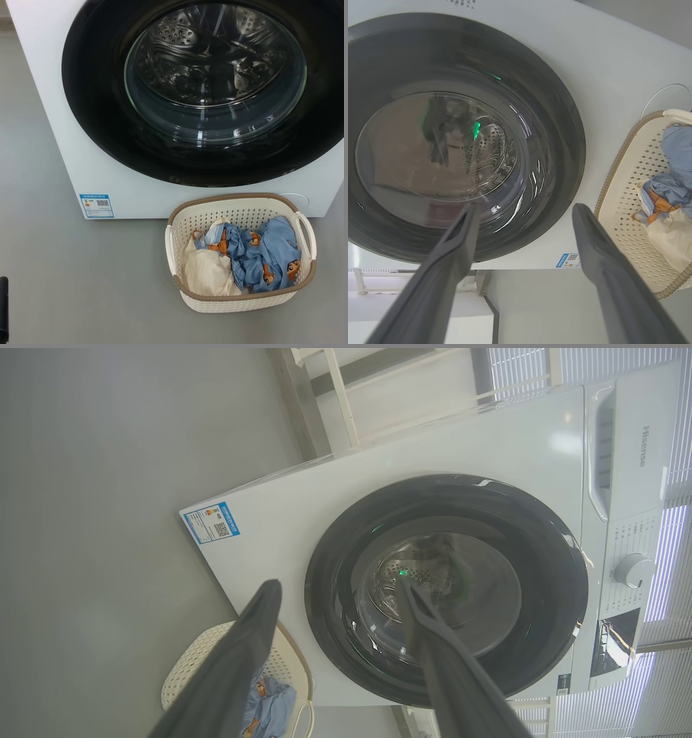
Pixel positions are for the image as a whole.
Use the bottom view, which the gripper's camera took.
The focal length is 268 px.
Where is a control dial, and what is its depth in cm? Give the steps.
Location: (633, 570)
Opposite edges: (628, 587), (640, 553)
Span in pixels = sqrt((640 - 628)^2 + (587 - 553)^2) = 36 px
Physical span ≈ 5.8 cm
Depth = focal length * physical span / span in pixels = 268 * 5.8 / 36 = 43.2 cm
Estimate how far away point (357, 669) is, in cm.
53.2
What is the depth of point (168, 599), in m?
0.490
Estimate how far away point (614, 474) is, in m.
0.349
